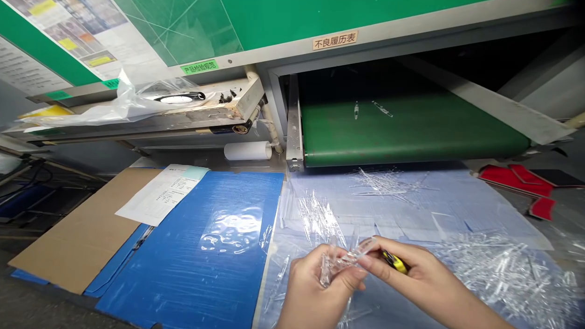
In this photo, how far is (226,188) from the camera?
48.6cm

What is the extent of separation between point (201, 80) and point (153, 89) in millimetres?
168

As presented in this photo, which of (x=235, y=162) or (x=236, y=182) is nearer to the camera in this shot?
(x=236, y=182)

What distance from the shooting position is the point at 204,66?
0.298m

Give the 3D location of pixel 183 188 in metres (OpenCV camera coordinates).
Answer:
(-0.410, 0.120, 0.505)

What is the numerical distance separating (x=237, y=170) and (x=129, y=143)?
2.009ft

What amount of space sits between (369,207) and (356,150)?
0.195m

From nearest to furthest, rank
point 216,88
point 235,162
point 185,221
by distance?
point 216,88 < point 185,221 < point 235,162

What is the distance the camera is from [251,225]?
384mm

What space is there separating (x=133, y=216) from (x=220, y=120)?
0.559m

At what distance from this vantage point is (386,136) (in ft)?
1.247

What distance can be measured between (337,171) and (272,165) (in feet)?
0.745

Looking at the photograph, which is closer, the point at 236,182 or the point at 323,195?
the point at 323,195

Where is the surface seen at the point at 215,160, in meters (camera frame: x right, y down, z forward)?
(-0.330, -0.020, 0.596)

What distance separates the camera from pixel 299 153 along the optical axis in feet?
1.213

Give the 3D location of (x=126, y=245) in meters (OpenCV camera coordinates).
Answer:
(-0.490, 0.320, 0.373)

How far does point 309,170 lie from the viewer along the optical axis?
19.74 inches

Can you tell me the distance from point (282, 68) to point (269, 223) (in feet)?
1.717

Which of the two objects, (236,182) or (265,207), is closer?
(265,207)

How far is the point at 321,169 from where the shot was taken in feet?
1.639

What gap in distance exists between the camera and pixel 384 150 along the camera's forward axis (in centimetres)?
36.5

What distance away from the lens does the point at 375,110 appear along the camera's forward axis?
0.459m

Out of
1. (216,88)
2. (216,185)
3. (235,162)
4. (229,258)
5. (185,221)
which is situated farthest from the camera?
(235,162)
